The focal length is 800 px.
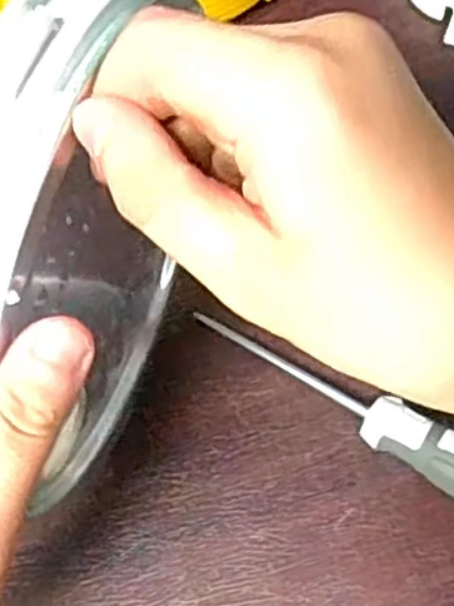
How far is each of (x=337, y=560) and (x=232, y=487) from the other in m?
0.056

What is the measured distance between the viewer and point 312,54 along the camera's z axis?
162mm

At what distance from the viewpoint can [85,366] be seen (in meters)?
0.192

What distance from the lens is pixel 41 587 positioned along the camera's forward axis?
0.337m

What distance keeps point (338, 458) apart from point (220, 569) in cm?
7.1

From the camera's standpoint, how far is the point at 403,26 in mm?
454

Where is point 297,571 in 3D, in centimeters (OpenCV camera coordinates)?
(3.0, 11.6, 33.3)

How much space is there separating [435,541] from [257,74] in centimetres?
23.9

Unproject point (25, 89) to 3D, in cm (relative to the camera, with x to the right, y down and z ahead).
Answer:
(-4.4, -4.6, 18.6)

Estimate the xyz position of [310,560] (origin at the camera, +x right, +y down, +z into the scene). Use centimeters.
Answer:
(3.6, 11.1, 33.5)

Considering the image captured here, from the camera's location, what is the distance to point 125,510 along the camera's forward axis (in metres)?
0.349

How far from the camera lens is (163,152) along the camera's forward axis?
0.592 ft

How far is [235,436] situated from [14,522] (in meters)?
0.186

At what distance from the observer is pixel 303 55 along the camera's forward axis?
0.534ft

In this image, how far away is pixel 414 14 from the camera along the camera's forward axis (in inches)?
17.96

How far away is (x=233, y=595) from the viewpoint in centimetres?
33.1

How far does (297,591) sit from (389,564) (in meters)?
0.042

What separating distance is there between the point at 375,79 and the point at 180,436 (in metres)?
0.228
